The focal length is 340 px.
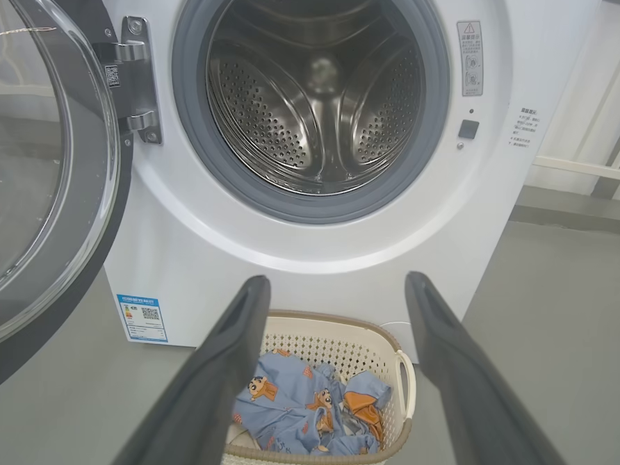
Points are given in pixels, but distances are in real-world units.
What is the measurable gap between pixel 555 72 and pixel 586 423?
0.600 m

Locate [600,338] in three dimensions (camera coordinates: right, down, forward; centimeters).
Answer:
(67.9, 25.1, 73.7)

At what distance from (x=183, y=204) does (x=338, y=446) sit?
0.372m

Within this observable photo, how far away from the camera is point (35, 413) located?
532 mm

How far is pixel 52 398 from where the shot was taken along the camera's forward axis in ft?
1.819

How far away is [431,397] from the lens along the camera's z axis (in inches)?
22.94

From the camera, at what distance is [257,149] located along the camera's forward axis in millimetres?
488

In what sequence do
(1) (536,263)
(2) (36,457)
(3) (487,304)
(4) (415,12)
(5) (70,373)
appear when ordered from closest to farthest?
(4) (415,12) → (2) (36,457) → (5) (70,373) → (3) (487,304) → (1) (536,263)

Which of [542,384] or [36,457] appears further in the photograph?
[542,384]

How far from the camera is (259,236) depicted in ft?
1.683

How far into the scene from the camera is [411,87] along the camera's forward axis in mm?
426

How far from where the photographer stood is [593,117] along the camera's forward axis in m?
1.144

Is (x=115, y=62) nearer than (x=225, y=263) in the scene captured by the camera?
Yes

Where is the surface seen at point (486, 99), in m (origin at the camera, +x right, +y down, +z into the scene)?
(0.210, -0.158, 0.387)

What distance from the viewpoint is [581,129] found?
1181 mm

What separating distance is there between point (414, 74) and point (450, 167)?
127 millimetres

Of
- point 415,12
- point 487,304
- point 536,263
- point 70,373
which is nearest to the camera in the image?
point 415,12

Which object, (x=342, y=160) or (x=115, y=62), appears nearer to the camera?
(x=115, y=62)

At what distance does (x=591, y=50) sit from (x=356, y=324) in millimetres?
1250

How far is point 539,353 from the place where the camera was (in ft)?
2.268

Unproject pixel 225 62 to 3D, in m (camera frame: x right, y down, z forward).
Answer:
(-0.098, -0.200, 0.411)

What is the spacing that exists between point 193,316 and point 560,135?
1388mm

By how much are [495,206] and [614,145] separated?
1267mm
